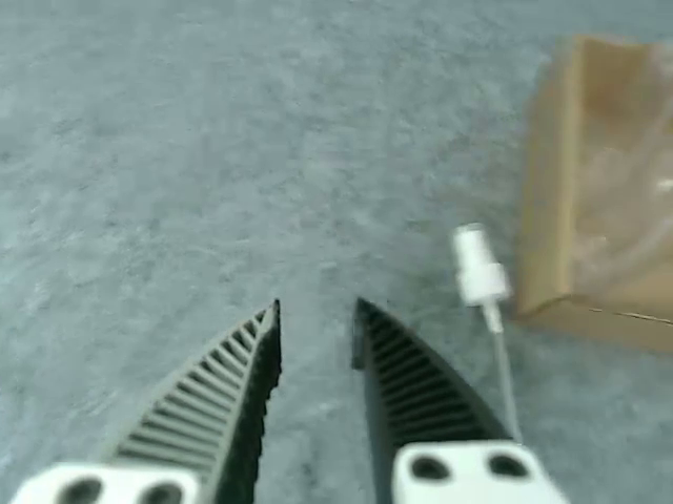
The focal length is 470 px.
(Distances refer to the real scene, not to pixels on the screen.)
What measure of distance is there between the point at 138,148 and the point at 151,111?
26mm

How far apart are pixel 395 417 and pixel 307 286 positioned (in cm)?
16.2

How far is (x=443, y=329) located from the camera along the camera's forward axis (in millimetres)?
242

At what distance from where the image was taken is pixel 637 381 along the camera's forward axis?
233mm

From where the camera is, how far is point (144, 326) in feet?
0.797

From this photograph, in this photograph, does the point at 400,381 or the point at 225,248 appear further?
the point at 225,248

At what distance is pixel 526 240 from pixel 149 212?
20.8 centimetres

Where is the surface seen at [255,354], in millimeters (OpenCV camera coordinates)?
(-18, 22, 107)

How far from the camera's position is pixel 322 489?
0.217 meters

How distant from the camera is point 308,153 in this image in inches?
10.95

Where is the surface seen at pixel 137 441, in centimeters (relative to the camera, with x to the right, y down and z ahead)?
(-3.5, 3.3, 8.4)

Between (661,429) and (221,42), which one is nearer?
(661,429)

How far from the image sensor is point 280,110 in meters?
0.288

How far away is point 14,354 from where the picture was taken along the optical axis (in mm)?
239

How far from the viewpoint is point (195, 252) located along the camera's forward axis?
0.842ft

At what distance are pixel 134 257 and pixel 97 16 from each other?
181 millimetres

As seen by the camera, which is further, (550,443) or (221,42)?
(221,42)

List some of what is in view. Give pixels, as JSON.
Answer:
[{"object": "box", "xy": [589, 210]}]
